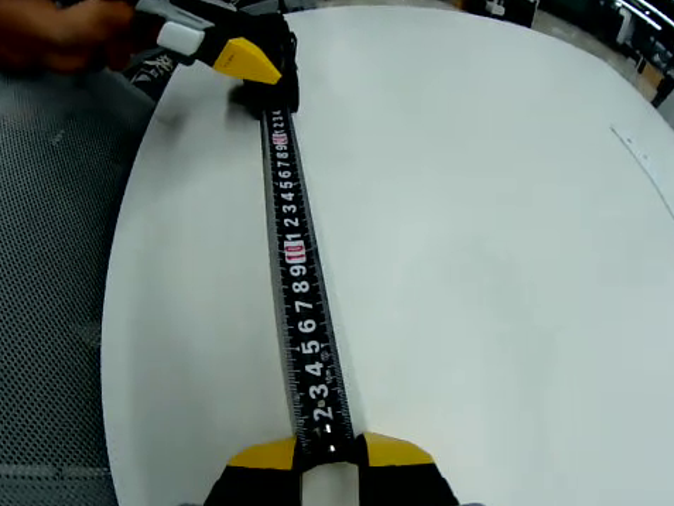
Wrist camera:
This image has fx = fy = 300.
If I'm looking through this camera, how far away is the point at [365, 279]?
~15.8 cm.
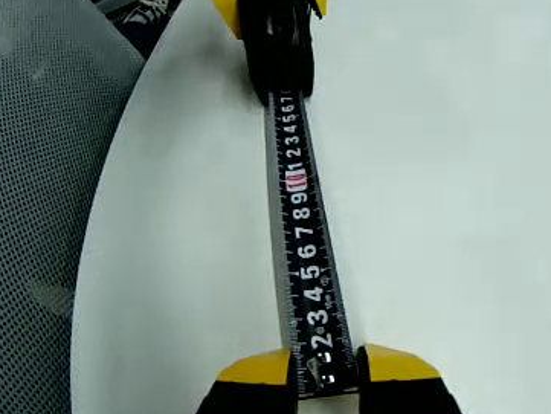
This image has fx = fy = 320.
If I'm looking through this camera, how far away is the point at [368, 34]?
~26.5 cm.
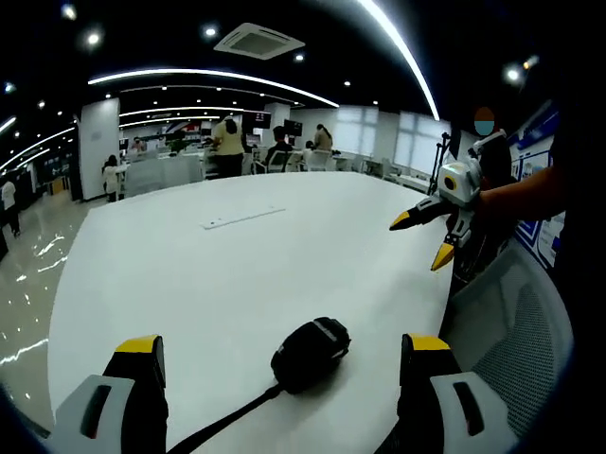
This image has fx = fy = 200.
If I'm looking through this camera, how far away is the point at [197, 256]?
~39.9 cm.
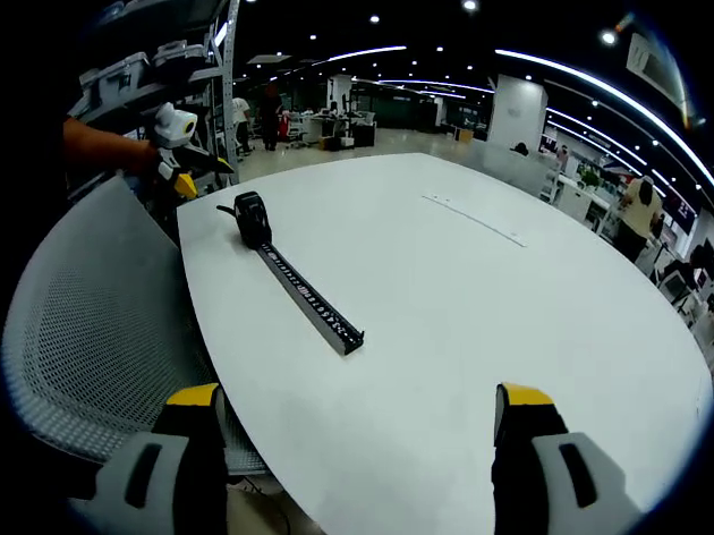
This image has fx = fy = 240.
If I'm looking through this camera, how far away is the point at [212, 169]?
~38.1 cm.
